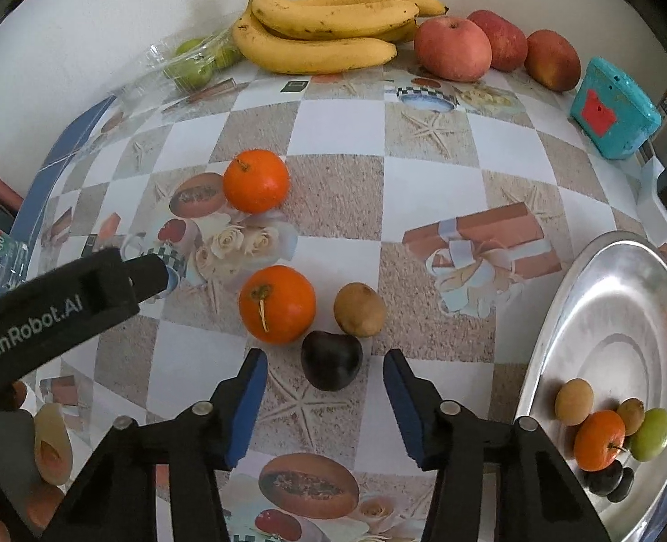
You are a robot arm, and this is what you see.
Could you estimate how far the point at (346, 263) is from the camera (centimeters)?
15.0 cm

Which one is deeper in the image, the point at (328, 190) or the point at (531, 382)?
The point at (328, 190)

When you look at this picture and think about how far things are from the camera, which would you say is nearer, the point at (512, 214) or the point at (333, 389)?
The point at (333, 389)

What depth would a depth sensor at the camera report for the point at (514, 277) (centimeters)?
13.5 cm

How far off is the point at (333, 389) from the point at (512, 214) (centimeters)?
14.8 cm

